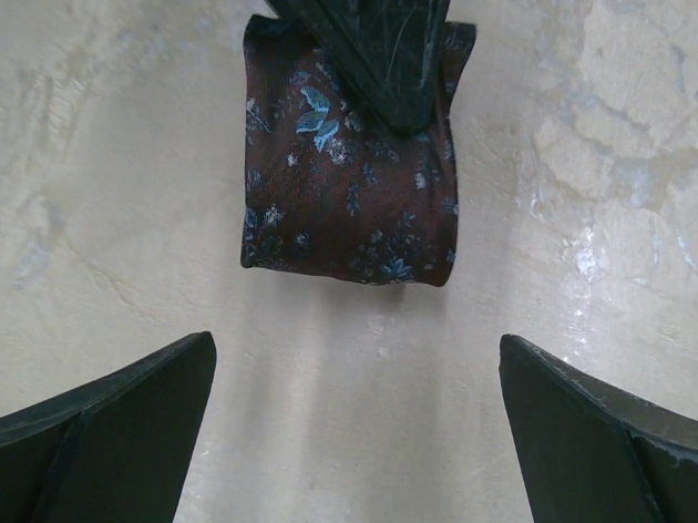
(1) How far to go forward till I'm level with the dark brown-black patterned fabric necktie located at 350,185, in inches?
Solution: 1.0 inches.
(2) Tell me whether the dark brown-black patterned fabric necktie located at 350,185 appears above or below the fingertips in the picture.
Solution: Above.
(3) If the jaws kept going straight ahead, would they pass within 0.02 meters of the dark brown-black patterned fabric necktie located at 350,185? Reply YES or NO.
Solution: NO.
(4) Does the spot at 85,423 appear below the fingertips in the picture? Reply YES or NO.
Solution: YES.
